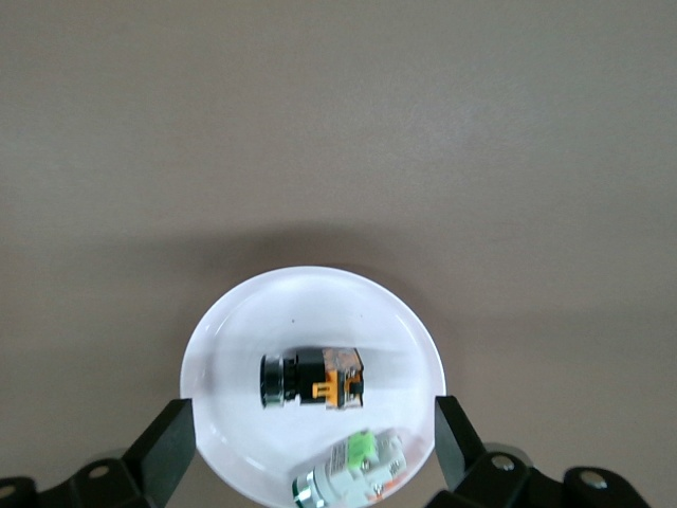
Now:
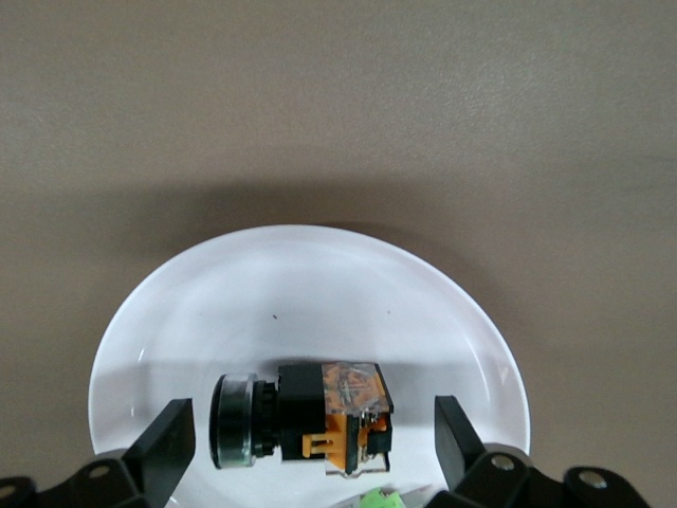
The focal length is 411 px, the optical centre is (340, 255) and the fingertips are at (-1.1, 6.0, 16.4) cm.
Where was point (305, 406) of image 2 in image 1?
[313, 368]
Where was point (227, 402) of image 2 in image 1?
[269, 369]
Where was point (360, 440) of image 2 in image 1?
[345, 388]
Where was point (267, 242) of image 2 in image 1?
[287, 277]
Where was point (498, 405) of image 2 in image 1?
[429, 372]
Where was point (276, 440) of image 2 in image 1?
[297, 390]
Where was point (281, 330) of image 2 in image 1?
[297, 328]
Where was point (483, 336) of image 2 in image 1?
[417, 329]
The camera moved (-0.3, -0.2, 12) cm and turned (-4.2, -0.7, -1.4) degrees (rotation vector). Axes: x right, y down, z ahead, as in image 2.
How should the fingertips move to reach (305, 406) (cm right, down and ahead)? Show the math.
Match in image 1: (313, 368)
Lens distortion: small
With the camera's turn undone = (313, 368) rotated by (4.2, 0.7, 1.4) degrees = (316, 335)
Parallax in y = 335 − 406 = -71 px
Pixels from centre = 335 − 255 = 80 px
Depth = (focal length × move down − pixels from centre × move ahead) ÷ parallax = (411 × (-0.2) − 80 × 12) ÷ (-71) = (-82.2 − 960) ÷ (-71) = -1042.2 ÷ (-71) = 14.7 cm
Right of the camera = (x − centre x) × depth ÷ focal length = (305 − 340) × 14.7 ÷ 411 = -1.3 cm
Down from the camera = (y − centre y) × depth ÷ focal length = (406 − 255) × 14.7 ÷ 411 = 5.4 cm
From the fingertips = (right, down, depth) − fingertips = (-1.3, 5.4, 14.7) − (-1.1, 6.0, 16.4) = (-0.2, -0.6, -1.7) cm
If I closed now, would that point be between the fingertips? yes
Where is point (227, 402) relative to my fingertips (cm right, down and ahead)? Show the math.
Match in image 1: (269, 369)
Lens distortion: small
With the camera's turn undone = (269, 369) rotated by (4.2, 0.7, 1.4) degrees = (273, 335)
Parallax in y = 335 − 402 = -67 px
Pixels from centre = 335 − 255 = 80 px
Depth = (focal length × move down − pixels from centre × move ahead) ÷ parallax = (411 × (-0.2) − 80 × 12) ÷ (-67) = (-82.2 − 960) ÷ (-67) = -1042.2 ÷ (-67) = 15.6 cm
Right of the camera = (x − centre x) × depth ÷ focal length = (227 − 340) × 15.6 ÷ 411 = -4.3 cm
Down from the camera = (y − centre y) × depth ÷ focal length = (402 − 255) × 15.6 ÷ 411 = 5.6 cm
From the fingertips = (right, down, depth) − fingertips = (-4.3, 5.6, 15.6) − (-1.1, 6.0, 16.4) = (-3.2, -0.4, -0.8) cm
If I closed now, would that point be between the fingertips? maybe
